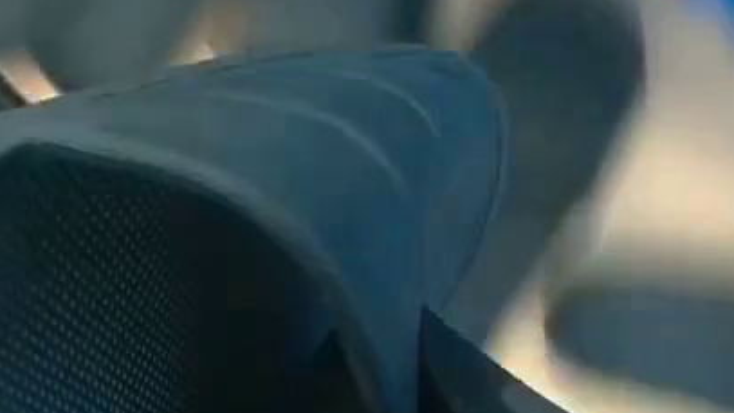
(1) Camera distance of the point at column 168, row 9? Use a full sentence.
Solution: The picture puts the point at column 168, row 9 at a depth of 391 mm.
(2) Estimate the real-world distance between the point at column 686, row 65 and the point at column 660, row 267. Use a full sentence.
Solution: The vector from the point at column 686, row 65 to the point at column 660, row 267 has a length of 112 mm.
(3) Estimate how far the point at column 520, row 410 lies from the point at column 168, row 9 in the physical scene. Use a full sentence.
Solution: The 3D distance between the point at column 168, row 9 and the point at column 520, row 410 comes to 392 mm.
(4) the depth at the point at column 516, row 20? Use a full sentence.
Solution: The estimated depth of the point at column 516, row 20 from the camera is 340 mm.
(5) How do the point at column 520, row 410 and the point at column 660, row 267 compare, which is closer to the camera? Use a full sentence.
Solution: Of the point at column 520, row 410 and the point at column 660, row 267, the shallower in depth is the point at column 520, row 410.
(6) Tell me the distance from the viewpoint to the point at column 697, row 352. Use a full sentence.
Solution: The camera sees the point at column 697, row 352 at a depth of 336 mm.
(7) Depth reading at the point at column 686, row 65? Use a full sentence.
Solution: The distance from the camera to the point at column 686, row 65 is 325 mm.
(8) Estimate the distance from the camera to the point at column 529, row 74. Use a full sentence.
Solution: The distance from the camera to the point at column 529, row 74 comes out to 340 mm.
